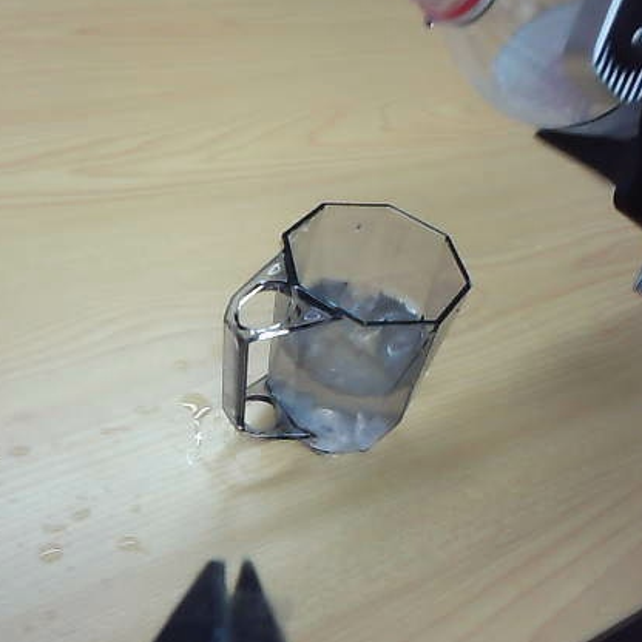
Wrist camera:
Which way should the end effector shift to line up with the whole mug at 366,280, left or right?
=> Right.
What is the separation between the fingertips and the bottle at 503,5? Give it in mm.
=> 236 millimetres.
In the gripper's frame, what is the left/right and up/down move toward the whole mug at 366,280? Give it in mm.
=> Right 40 millimetres and down 76 millimetres.
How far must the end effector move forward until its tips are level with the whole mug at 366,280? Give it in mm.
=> 245 millimetres.
